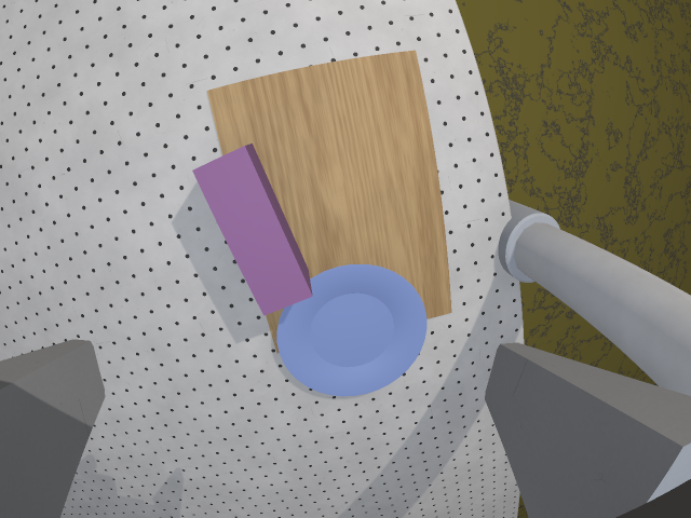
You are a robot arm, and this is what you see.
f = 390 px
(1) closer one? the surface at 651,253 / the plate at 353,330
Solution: the plate at 353,330
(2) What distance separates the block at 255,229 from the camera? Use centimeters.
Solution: About 33 cm from the camera.
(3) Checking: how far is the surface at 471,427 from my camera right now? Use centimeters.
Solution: That's 56 cm.
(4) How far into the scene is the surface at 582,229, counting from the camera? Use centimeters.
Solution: 119 cm.
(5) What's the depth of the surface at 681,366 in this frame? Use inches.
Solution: Depth: 7 in.
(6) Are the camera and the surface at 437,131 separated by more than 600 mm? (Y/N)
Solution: N.
